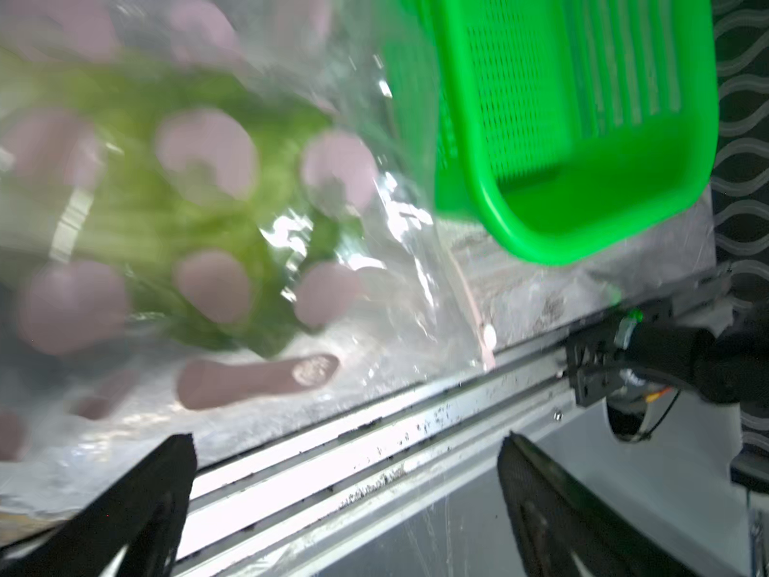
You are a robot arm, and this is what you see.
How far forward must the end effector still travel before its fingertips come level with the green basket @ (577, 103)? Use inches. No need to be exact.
12 inches
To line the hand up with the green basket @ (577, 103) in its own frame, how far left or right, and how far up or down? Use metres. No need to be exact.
Right 0.23 metres, up 0.08 metres
